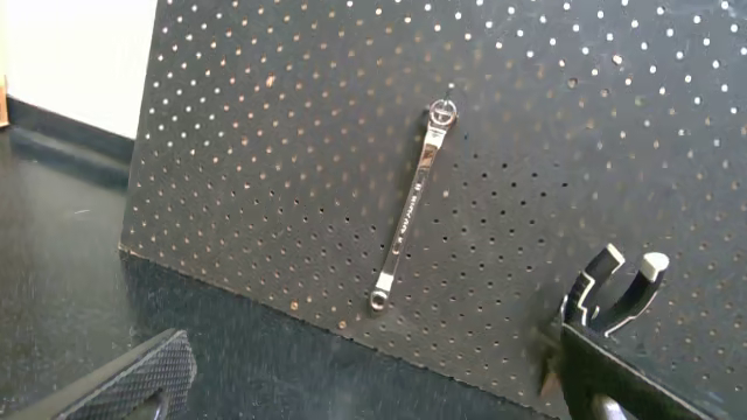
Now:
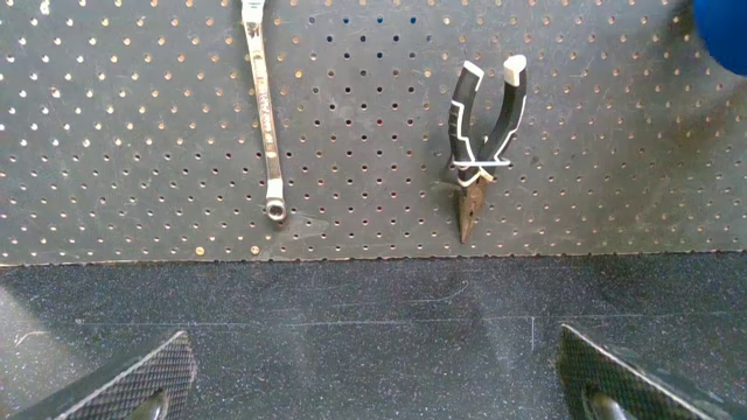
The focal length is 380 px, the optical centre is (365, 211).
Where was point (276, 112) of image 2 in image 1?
[412, 217]
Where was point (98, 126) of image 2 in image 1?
[263, 176]
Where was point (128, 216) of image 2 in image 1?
[250, 254]
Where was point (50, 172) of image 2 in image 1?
[208, 196]
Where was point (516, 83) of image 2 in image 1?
[652, 278]
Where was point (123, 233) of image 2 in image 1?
[238, 266]
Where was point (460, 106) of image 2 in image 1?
[591, 280]
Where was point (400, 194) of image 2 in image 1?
[495, 327]
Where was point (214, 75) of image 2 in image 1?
[374, 171]
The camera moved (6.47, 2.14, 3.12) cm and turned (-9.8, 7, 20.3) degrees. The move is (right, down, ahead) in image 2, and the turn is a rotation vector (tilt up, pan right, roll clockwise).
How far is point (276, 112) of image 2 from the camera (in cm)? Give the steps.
Same point in image 1: (412, 217)
Lens distortion: small
Corrected for the turn = (412, 217) rotated by (9.8, -7, -20.3) degrees = (354, 144)
Shift in x = 354 − 276 = 78 px
Pixels from centre = 354 − 365 = -11 px
Depth = (focal length × move right − pixels from centre × move ahead) / shift = (380 × 6.47 − (-11) × 3.12) / 78 = (2458.6 − (-34.32)) / 78 = 2492.92 / 78 = 32.0 cm
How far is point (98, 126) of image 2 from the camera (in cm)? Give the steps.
Same point in image 1: (263, 176)
Lens distortion: small
Corrected for the turn = (263, 176) rotated by (9.8, -7, -20.3) degrees = (191, 156)
Shift in x = 191 − 98 = 93 px
Pixels from centre = 191 − 365 = -174 px
Depth = (focal length × move right − pixels from centre × move ahead) / shift = (380 × 6.47 − (-174) × 3.12) / 93 = (2458.6 − (-542.88)) / 93 = 3001.48 / 93 = 32.3 cm
